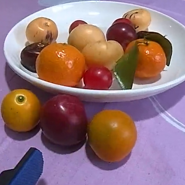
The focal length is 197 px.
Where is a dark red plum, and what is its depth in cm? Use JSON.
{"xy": [63, 119], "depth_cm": 13.8}
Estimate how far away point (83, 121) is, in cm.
14.6
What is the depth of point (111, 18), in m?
0.331
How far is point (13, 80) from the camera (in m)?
0.210
